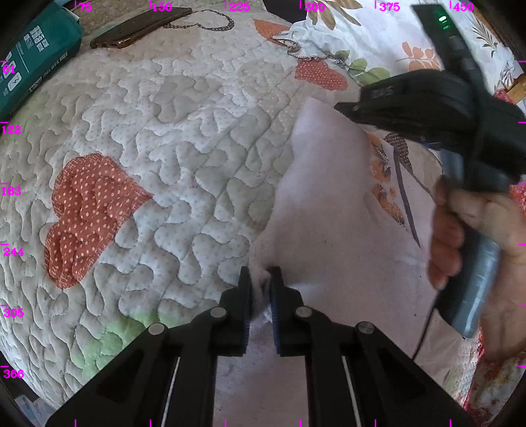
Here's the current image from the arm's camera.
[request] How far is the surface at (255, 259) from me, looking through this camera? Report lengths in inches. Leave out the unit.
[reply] 4.8
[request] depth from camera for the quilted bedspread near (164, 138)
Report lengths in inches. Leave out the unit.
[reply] 5.0
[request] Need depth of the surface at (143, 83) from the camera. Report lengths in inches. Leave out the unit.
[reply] 5.1
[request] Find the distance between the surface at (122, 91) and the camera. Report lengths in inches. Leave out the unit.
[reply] 4.7
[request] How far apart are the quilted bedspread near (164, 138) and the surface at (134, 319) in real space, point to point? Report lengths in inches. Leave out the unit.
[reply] 4.8
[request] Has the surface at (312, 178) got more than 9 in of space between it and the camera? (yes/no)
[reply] No
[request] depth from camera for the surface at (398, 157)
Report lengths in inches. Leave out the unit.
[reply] 8.9
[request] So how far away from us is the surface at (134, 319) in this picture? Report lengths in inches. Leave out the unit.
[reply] 3.4
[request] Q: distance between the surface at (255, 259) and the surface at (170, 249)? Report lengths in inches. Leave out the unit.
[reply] 2.0
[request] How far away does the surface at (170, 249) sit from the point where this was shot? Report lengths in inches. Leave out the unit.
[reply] 4.3
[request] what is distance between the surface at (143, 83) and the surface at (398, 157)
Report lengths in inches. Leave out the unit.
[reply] 12.4
